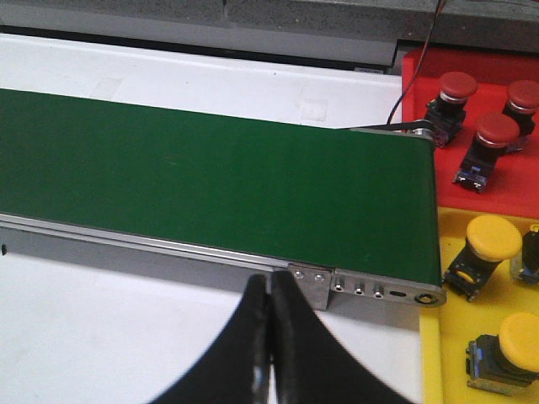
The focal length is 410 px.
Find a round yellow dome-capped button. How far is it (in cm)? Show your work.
Location: (494, 239)
Opposite edges: (494, 215), (494, 261)
Span in the image = 261 - 215 = 46 px
Actual span ~ 3.6 cm
Distance from the camera = focal length * actual span / span in the image = 410 * 3.6 / 46 = 32.1 cm
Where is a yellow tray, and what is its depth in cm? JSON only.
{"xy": [450, 326], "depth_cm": 34.5}
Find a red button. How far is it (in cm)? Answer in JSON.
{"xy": [457, 84], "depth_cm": 41.9}
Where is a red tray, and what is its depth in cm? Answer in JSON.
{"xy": [511, 194], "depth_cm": 42.7}
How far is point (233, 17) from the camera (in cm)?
53.4
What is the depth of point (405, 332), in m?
0.345
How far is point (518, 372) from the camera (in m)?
0.276
